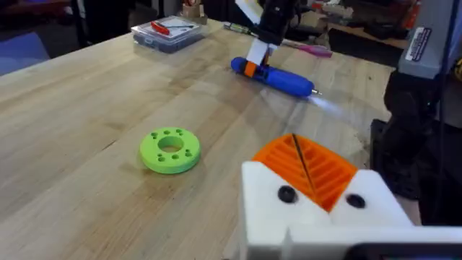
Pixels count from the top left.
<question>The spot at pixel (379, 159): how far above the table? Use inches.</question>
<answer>0.8in</answer>
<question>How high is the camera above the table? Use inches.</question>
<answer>11.2in</answer>
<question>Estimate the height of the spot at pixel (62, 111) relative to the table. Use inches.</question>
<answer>0.0in</answer>
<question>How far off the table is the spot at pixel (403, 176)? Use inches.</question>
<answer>0.6in</answer>
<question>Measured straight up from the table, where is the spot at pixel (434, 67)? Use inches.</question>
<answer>6.8in</answer>
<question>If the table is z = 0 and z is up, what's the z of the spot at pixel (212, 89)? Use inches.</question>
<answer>0.0in</answer>
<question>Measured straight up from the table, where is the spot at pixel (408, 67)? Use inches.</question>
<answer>6.4in</answer>
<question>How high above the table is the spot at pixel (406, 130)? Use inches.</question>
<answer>3.1in</answer>
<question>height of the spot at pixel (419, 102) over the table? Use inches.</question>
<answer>4.9in</answer>
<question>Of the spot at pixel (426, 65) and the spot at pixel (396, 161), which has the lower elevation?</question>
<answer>The spot at pixel (396, 161)</answer>
